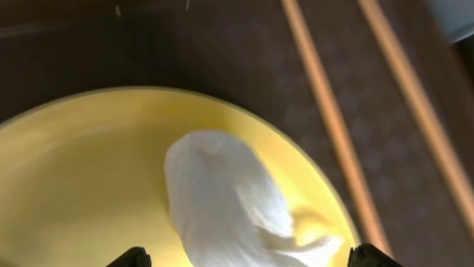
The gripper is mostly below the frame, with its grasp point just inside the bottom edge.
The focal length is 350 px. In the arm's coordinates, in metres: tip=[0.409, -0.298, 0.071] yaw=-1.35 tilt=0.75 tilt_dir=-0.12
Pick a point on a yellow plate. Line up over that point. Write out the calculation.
Yellow plate: at (42, 202)
Spot straight below the gripper: (210, 252)
Error right in the picture ≈ -0.066 m
Error up in the picture ≈ 0.019 m
Picture right, in the arm's axes = (cos(yaw), sin(yaw)) = (cos(-1.35), sin(-1.35)) = (0.219, -0.976)
Picture up, in the arm's axes = (-sin(yaw), cos(yaw)) = (0.976, 0.219)
Move = error right × picture right + error up × picture up = -0.066 × (0.219, -0.976) + 0.019 × (0.976, 0.219) = (0.004, 0.069) m
New position = tip + move = (0.409, -0.298) + (0.004, 0.069) = (0.413, -0.229) m
Distance to move = √(0.004² + 0.069²) = 0.069 m
Lined up to begin with (within 0.02 m)? 0.069 ≥ 0.02, so no
